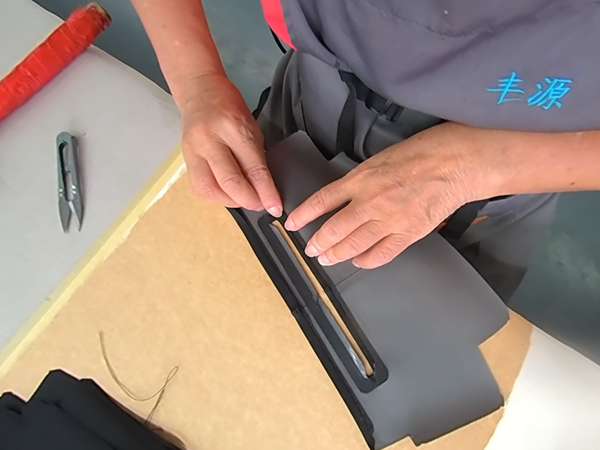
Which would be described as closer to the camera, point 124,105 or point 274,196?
point 274,196

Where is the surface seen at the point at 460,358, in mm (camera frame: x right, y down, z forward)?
(136, 113, 252)

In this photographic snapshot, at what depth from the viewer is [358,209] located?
231 mm

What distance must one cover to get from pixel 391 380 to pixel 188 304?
0.622ft

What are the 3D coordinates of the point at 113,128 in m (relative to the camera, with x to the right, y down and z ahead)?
(-0.199, -0.103, 0.318)

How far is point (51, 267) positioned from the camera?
282 mm

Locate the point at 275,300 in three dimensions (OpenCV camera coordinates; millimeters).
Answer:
(-22, 69, 273)

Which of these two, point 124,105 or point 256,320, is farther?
point 124,105

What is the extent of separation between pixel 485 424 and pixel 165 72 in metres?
0.41

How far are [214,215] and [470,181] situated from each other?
0.726ft

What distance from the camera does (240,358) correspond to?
0.858 feet

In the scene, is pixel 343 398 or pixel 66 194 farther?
pixel 66 194

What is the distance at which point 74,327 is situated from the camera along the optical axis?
0.27 meters

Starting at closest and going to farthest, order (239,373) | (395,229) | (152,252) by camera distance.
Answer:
(395,229) → (239,373) → (152,252)

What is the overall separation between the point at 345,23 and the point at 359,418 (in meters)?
0.29

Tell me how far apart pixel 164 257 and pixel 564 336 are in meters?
2.08

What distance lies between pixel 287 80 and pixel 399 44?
0.882 ft

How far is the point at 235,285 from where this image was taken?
0.28 metres

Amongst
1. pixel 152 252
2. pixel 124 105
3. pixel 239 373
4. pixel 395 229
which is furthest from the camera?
pixel 124 105

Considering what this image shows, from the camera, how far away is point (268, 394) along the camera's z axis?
256 millimetres

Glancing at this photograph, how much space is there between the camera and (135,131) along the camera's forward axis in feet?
1.04

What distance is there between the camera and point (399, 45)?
17.0 cm

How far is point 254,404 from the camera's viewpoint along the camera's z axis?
254 mm
